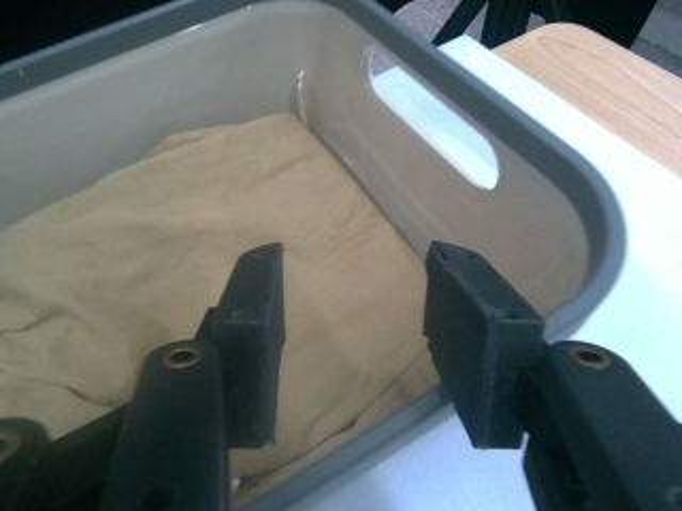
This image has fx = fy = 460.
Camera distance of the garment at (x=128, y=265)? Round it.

I'd say 18 cm.

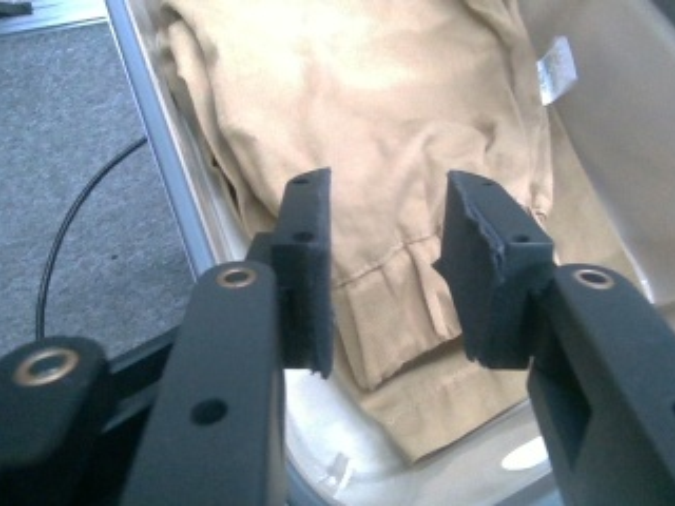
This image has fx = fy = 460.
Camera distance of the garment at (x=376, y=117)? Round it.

I'd say 19 cm.

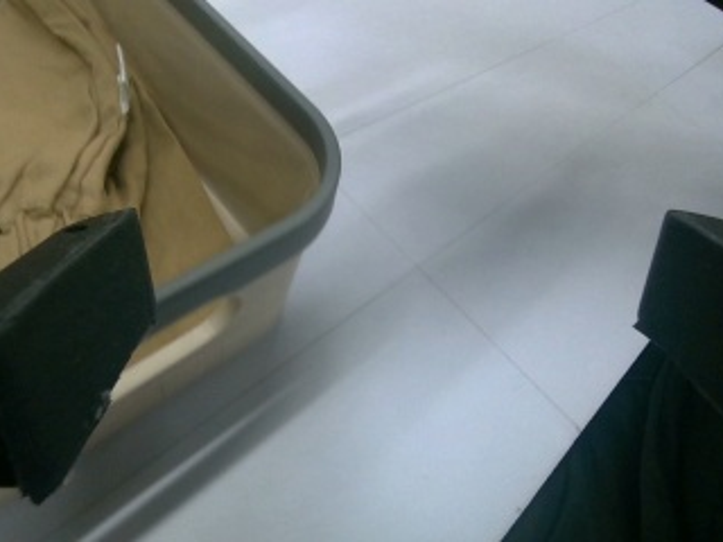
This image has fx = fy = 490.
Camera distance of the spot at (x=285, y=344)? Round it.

I'd say 21 cm.

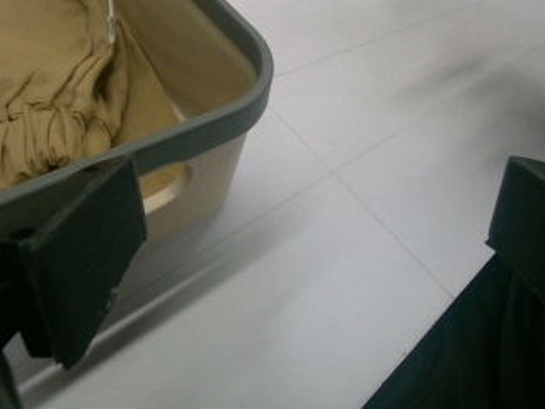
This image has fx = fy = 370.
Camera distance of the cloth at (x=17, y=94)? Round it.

I'd say 17 cm.

